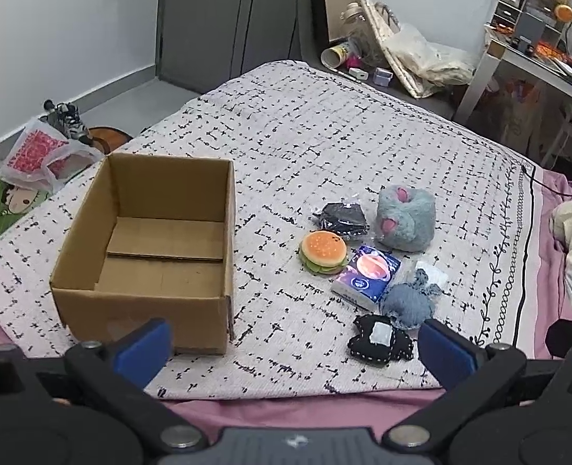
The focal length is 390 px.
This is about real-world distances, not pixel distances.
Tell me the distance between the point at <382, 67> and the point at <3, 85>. Roughly 126.8 cm.
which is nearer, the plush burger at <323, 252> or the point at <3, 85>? I'd say the plush burger at <323, 252>.
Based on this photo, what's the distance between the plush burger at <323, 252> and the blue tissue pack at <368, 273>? It's about 5.6 cm.
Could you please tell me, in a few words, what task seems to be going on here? Packing small items into a box
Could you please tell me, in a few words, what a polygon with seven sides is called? A heptagon
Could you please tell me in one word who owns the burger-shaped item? Unknown
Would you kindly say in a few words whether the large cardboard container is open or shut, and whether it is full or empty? Open and empty
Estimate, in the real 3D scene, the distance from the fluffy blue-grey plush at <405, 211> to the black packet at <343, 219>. Estimated: 7.8 cm.
